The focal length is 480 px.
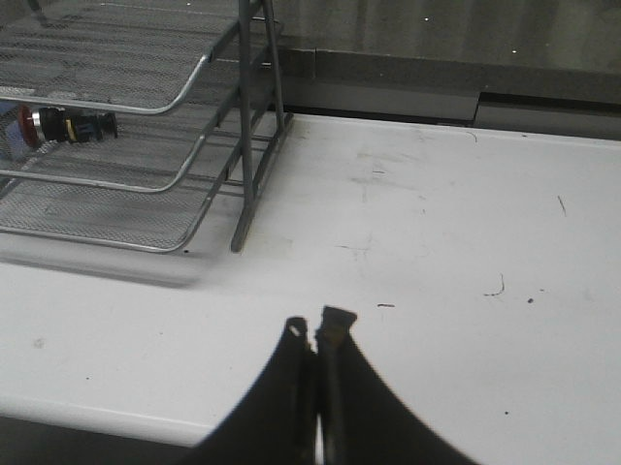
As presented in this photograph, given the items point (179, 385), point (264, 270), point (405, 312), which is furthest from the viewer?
point (264, 270)

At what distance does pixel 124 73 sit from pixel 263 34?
0.598ft

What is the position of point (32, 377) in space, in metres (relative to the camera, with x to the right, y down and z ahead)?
(-0.206, 0.117, 0.362)

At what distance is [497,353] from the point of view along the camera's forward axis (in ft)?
1.266

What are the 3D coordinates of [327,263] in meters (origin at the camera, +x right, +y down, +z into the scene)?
(0.019, 0.041, 0.461)

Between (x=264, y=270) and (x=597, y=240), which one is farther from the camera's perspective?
(x=597, y=240)

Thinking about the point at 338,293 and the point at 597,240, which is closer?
the point at 338,293

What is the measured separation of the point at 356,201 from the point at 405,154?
12.0cm

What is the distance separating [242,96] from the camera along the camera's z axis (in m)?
0.453

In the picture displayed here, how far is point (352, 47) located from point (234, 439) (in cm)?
61.9

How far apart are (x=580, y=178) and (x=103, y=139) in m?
0.534

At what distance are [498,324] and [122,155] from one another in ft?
1.471

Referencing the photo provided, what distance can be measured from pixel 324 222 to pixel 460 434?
245 mm

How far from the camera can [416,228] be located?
50.4 cm

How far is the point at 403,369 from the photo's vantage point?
1.224ft

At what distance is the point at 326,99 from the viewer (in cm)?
67.0

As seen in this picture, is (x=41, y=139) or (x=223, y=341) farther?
(x=41, y=139)

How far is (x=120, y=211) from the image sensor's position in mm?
495

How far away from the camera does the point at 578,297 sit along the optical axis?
0.433 m

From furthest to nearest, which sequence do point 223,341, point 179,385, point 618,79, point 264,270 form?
point 618,79 → point 264,270 → point 223,341 → point 179,385

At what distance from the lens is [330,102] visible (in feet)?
2.207

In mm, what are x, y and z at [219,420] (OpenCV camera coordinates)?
(-62, 141, 340)

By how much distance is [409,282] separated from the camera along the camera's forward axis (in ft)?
1.456
